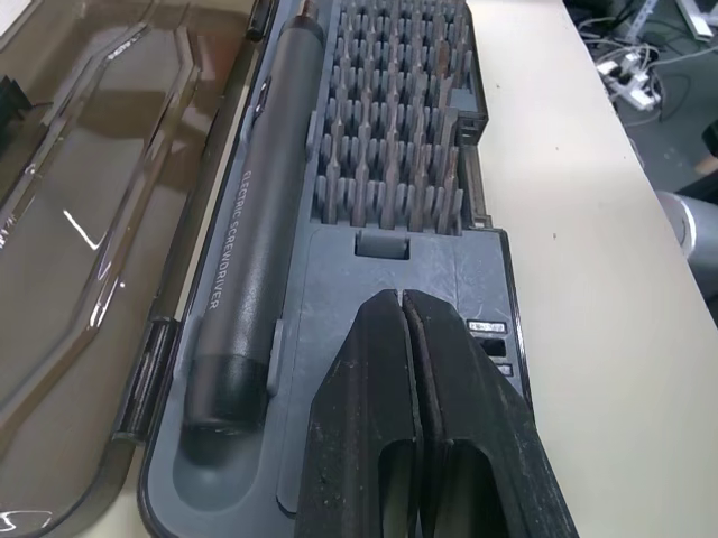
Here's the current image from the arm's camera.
What is the distance between the camera and the surface at (90,83) in millimeters?
Answer:
156 mm
What distance is the grey electric screwdriver near (252,263) from the camera at in millimeters?
Answer:
103 mm
Which is farther from the spot the photo was taken from, the surface at (68,444) or the surface at (144,248)?
Answer:
The surface at (144,248)
How far does the camera sit from the surface at (152,428) in millimeters?
Answer:
91 mm
Of the two, the surface at (568,152) and the surface at (248,416), which one is farther back?
Answer:
The surface at (568,152)
What is the depth value of the surface at (641,494) in millimeters?
Answer:
101 mm
